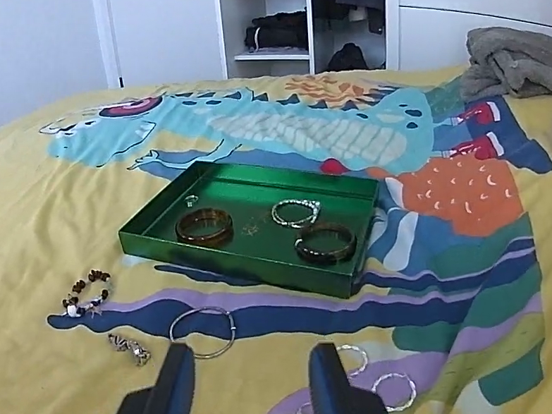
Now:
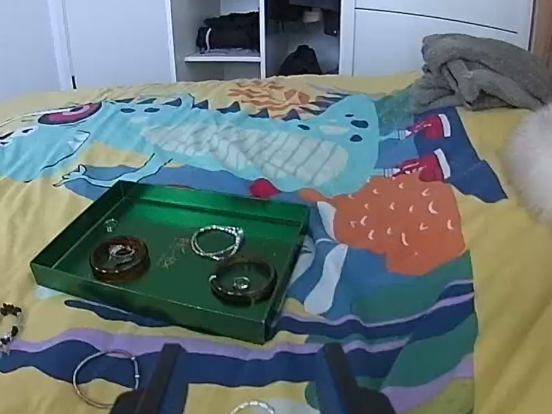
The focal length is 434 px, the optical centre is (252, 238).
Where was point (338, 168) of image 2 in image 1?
[399, 150]
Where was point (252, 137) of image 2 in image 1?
[315, 124]
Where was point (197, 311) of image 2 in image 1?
[288, 268]
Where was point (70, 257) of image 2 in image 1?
[156, 228]
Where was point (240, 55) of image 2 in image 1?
[289, 53]
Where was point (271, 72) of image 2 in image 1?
[320, 68]
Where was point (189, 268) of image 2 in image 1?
[273, 235]
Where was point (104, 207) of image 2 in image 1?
[183, 185]
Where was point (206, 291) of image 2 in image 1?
[292, 254]
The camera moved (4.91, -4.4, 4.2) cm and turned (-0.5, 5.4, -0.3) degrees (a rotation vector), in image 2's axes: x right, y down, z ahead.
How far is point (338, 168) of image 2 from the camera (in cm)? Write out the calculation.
In image 1: (399, 150)
Lens distortion: too large to triangulate
Estimated depth ≈ 71.8 cm
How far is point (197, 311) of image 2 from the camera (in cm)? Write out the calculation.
In image 1: (288, 268)
Lens distortion: small
Without the rotation = (288, 268) rotated by (0.5, -5.4, 0.3) degrees = (247, 264)
Parallax in x = 247 − 197 = 50 px
Pixels from centre = 247 − 252 = -5 px
Depth = (focal length × move right − pixels from centre × move ahead) ÷ parallax = (434 × 4.91 − (-5) × 4.2) ÷ 50 = (2130.94 − (-21)) ÷ 50 = 2151.94 ÷ 50 = 43.0 cm
